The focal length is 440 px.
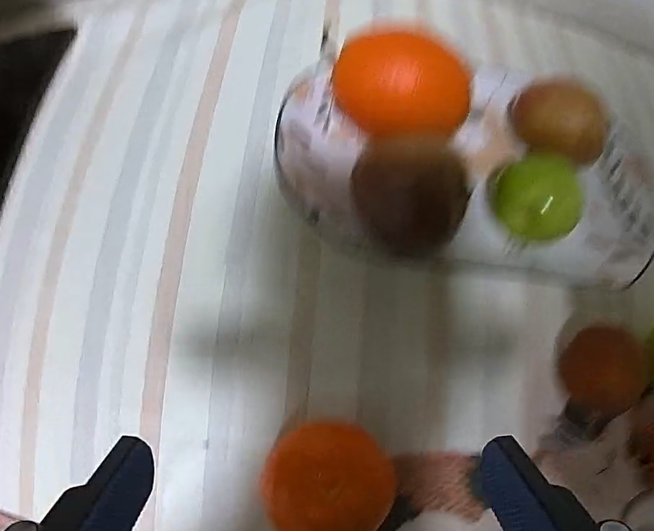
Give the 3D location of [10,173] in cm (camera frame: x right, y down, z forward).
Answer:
(-24.3, -8.0, 27.3)

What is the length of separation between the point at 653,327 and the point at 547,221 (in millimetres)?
124

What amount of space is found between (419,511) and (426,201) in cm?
16.8

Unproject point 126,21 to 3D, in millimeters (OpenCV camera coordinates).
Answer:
(-178, -227, 327)

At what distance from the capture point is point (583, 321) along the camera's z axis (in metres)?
0.26

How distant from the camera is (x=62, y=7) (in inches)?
13.34

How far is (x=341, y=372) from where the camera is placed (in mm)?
240

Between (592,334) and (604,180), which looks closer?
(592,334)

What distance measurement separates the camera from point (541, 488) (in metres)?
0.08

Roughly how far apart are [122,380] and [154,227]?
0.319ft

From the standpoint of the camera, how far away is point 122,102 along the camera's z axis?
29.6 cm

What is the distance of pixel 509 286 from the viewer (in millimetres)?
263

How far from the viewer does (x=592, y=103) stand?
235 millimetres

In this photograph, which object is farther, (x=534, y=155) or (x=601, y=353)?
(x=534, y=155)

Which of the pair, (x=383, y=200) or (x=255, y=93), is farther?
(x=255, y=93)

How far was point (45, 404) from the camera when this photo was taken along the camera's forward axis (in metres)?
0.22

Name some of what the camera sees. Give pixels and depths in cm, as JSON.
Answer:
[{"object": "orange", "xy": [330, 483], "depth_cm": 17.5}, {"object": "striped tablecloth", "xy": [168, 188], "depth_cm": 27.3}]

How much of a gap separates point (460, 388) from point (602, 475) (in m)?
0.12
